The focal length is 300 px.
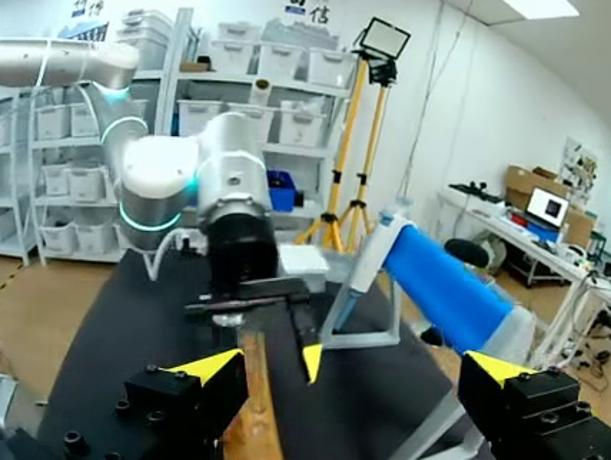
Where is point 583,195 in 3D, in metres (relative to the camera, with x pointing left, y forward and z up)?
(-4.169, 3.138, 0.629)

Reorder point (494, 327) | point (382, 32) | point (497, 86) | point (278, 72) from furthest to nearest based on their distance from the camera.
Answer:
point (497, 86) > point (278, 72) > point (382, 32) > point (494, 327)

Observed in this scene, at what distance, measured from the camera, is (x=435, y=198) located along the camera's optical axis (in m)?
2.795

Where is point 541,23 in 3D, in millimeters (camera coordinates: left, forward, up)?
(-1966, 1586, 1938)

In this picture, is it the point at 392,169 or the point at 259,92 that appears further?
the point at 392,169

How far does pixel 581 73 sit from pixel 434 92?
6.666 ft

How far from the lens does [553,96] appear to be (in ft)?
8.301

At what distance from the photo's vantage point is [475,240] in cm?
289.4

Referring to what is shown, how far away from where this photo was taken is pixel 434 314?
0.285 metres

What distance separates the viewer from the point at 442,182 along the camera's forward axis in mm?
2746

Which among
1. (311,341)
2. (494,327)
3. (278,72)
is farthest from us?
(278,72)

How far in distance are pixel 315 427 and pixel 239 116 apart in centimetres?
45.9

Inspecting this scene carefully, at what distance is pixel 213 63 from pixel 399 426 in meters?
2.030

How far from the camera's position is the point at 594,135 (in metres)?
2.807

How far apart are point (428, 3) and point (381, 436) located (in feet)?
10.136

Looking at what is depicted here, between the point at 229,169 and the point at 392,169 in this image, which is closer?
the point at 229,169

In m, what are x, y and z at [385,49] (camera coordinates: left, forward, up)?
(-0.434, 1.544, 1.098)

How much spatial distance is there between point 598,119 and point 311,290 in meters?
5.173

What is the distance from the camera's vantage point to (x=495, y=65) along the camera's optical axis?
2.340 metres

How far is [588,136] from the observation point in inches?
110.36

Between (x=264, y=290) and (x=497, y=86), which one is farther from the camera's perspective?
(x=497, y=86)

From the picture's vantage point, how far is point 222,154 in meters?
0.372

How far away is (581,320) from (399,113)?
271.2 cm
